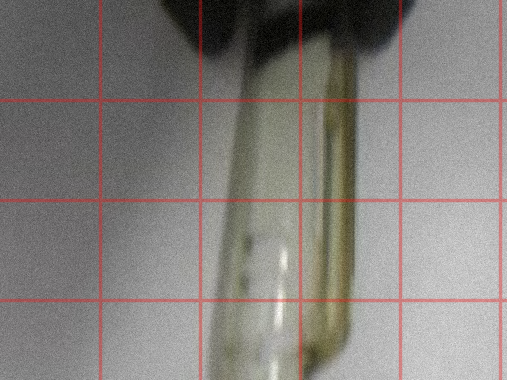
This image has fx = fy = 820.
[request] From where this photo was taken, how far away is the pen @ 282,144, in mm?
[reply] Depth: 101 millimeters.
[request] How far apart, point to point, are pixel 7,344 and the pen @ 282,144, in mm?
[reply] Estimated: 40 millimeters.
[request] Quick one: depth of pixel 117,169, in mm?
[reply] Its depth is about 105 millimeters.
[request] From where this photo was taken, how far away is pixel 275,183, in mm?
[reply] It's about 99 millimeters away.
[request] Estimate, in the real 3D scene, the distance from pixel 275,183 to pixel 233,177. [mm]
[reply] Estimated: 8 millimeters.
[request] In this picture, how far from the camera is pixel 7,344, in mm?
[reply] Close to 97 millimeters.
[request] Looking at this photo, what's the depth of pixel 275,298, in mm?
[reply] The depth is 94 millimeters.
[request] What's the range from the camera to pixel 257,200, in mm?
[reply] Pixel 257,200 sits about 99 millimeters away.
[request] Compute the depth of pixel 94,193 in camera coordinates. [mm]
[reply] It's about 104 millimeters away.
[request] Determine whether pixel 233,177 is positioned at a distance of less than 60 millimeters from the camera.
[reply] No
